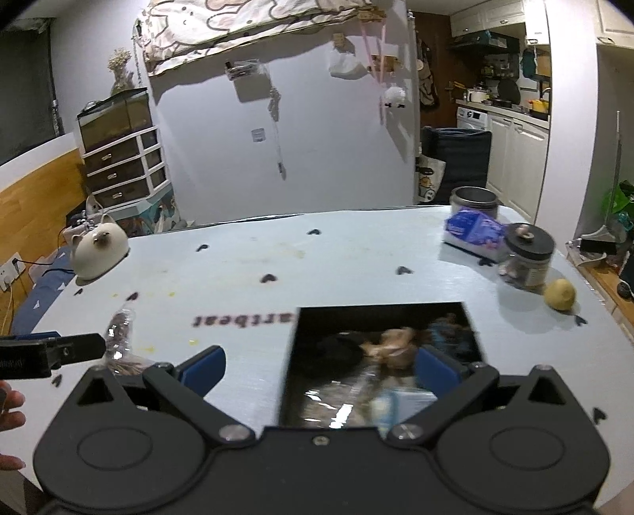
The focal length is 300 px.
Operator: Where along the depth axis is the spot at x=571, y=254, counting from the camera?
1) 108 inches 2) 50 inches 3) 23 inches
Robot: 2)
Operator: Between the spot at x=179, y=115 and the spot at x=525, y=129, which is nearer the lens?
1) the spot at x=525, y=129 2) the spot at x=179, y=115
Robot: 2)
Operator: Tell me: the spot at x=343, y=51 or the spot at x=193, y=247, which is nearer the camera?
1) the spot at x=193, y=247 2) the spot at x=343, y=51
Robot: 1)
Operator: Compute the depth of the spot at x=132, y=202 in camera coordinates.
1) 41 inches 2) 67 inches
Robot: 1)
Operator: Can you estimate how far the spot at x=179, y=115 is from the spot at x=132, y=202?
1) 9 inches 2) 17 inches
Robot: 2)
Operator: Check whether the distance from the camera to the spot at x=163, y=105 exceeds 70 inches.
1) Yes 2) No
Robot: 2)
